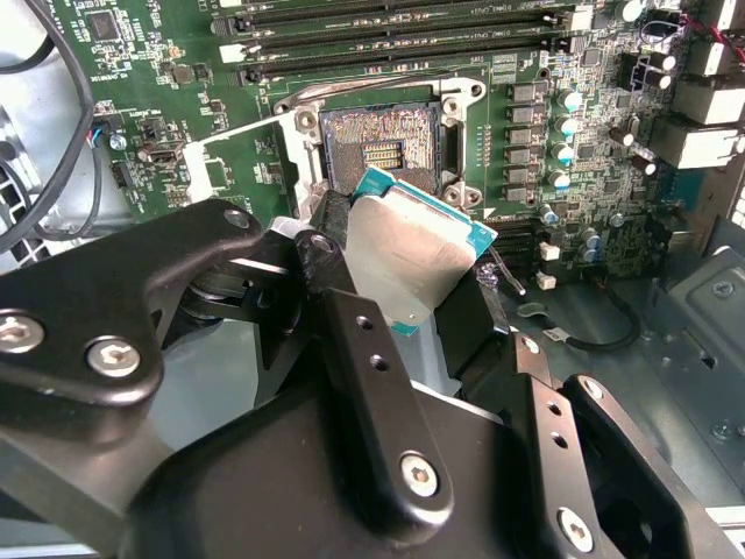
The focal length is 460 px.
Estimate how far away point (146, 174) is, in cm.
24.4
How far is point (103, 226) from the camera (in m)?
0.277
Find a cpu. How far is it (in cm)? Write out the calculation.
Location: (406, 250)
Edge pixels: (348, 225), (455, 285)
Size in the image = √((455 − 348)² + (285 − 225)²) = 123 px
Physical size ≈ 3.8 cm
Depth = focal length × physical size / size in the image = 460 × 3.8 / 123 = 14.2 cm
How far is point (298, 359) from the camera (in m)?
0.097
